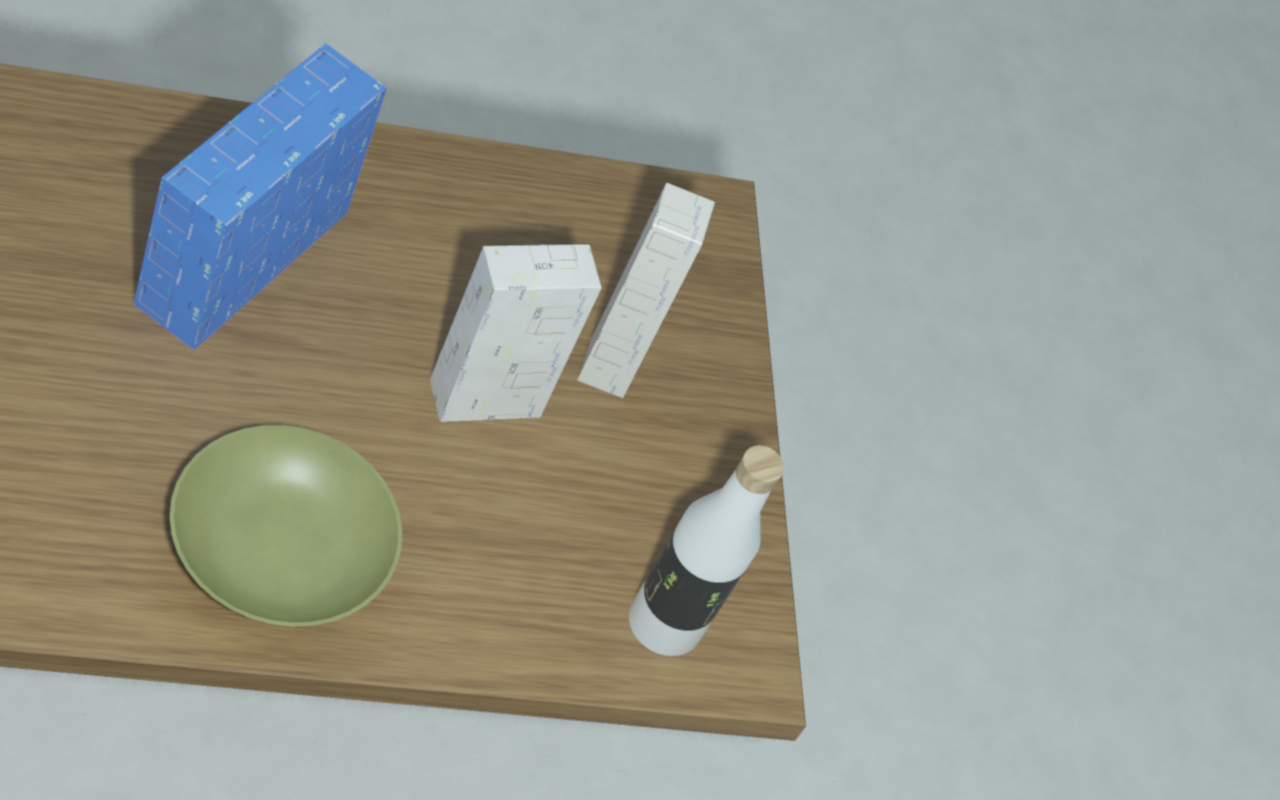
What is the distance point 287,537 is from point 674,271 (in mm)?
356

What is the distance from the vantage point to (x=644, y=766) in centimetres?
269.7

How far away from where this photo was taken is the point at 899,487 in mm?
3017

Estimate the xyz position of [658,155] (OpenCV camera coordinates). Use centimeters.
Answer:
(2.4, -31.6, 320.5)

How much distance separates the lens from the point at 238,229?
1835mm

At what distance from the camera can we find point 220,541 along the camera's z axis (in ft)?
6.037

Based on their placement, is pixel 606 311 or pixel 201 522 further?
pixel 606 311

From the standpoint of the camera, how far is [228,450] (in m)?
1.859

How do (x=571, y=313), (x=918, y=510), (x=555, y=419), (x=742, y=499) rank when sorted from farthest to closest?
(x=918, y=510) → (x=555, y=419) → (x=571, y=313) → (x=742, y=499)

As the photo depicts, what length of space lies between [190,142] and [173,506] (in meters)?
0.377

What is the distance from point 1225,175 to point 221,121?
185.7 cm

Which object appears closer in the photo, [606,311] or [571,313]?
[571,313]

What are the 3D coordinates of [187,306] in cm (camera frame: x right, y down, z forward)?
(-34.7, -7.2, 189.9)

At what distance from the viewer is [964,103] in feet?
11.246

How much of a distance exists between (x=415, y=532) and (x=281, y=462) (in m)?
0.115

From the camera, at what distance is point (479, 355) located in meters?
1.894

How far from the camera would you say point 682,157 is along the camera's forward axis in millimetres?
3216
